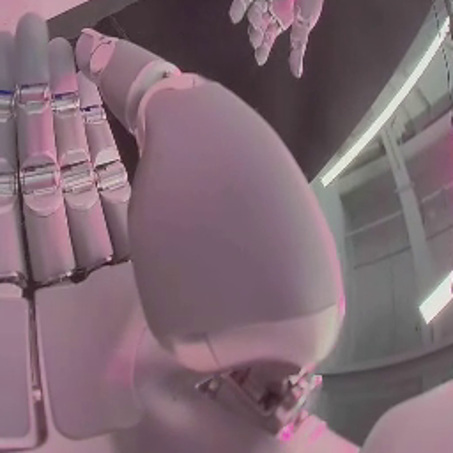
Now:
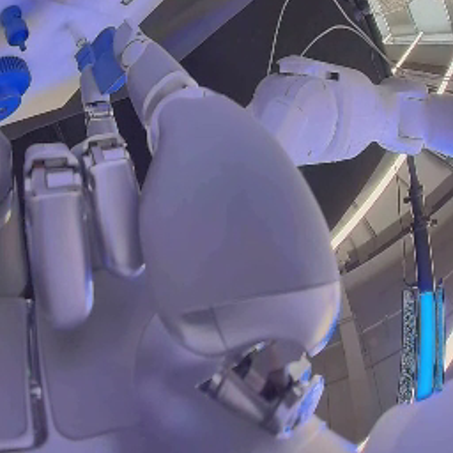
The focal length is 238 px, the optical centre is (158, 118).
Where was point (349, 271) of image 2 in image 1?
[406, 142]
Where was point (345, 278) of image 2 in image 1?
[402, 149]
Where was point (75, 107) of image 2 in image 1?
out of view
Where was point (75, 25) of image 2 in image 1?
out of view
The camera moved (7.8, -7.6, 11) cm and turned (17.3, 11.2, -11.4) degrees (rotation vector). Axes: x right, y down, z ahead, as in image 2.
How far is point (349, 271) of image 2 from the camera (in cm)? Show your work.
In image 1: (406, 142)
Lens distortion: too large to triangulate
Depth by eye ≈ 204.4 cm
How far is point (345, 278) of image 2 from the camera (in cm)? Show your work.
In image 1: (402, 149)
Lens distortion: too large to triangulate
Depth by eye ≈ 202.0 cm
